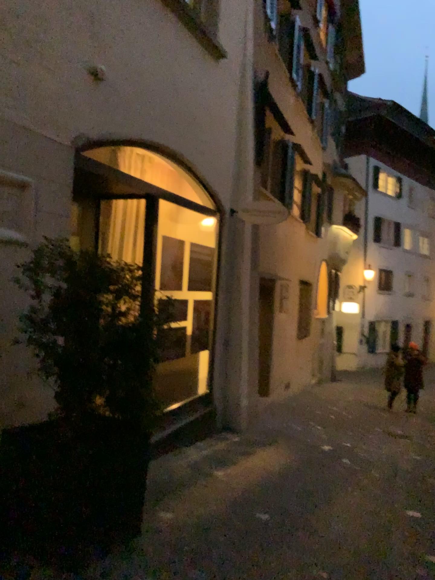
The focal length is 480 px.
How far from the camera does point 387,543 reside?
10.4ft

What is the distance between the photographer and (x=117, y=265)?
2775mm

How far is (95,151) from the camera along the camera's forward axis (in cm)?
346

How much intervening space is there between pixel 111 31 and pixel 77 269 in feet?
6.73

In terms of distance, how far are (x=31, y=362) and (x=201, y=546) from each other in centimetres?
147

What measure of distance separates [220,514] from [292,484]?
41.7 inches

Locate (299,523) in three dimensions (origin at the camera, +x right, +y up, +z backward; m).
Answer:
(0.56, -1.64, -3.30)

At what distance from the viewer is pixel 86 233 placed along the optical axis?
4.42 metres

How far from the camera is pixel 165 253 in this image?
473cm

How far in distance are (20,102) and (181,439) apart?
3499 mm

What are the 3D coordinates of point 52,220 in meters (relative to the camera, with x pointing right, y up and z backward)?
(-1.04, 0.40, -3.05)

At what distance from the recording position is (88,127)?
3.33 m

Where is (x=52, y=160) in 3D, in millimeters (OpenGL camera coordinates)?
(-1029, 768, -3023)

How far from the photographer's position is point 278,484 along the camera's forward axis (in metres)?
4.03

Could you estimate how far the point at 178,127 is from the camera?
4551 mm

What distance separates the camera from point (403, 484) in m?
4.57

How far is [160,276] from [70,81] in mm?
2025
